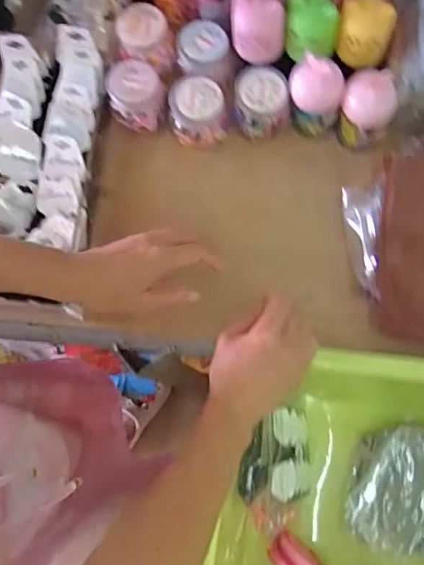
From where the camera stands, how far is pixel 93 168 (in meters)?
0.57

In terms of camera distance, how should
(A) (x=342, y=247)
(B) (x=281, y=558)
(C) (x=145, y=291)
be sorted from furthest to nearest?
(B) (x=281, y=558), (A) (x=342, y=247), (C) (x=145, y=291)

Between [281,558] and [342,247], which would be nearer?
[342,247]

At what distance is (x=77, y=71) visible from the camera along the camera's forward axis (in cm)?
55.5

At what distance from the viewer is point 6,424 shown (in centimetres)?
48.7

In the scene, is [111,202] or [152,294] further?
[111,202]

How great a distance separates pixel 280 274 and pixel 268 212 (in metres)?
0.07

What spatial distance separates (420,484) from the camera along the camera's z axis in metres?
0.64

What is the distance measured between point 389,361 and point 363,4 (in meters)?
0.34

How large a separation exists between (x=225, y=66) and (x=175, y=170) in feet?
0.40

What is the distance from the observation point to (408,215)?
47.7 cm

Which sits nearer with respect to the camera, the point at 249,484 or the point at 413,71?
the point at 413,71

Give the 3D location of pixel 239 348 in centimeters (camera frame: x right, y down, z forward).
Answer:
(2.5, 5.8, 42.9)

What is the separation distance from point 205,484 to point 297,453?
1.043 ft

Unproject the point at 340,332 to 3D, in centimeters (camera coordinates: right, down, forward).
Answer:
(13.7, 5.3, 50.9)

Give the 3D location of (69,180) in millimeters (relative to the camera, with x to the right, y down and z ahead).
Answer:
(-148, -106, 544)

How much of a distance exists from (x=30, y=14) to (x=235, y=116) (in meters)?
0.33

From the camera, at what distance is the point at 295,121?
0.54m

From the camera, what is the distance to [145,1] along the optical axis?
554 millimetres

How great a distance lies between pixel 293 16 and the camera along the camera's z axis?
18.93 inches

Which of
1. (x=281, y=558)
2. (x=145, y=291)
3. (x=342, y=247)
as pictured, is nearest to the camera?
(x=145, y=291)

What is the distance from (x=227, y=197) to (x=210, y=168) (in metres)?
0.04

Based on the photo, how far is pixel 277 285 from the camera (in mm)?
534
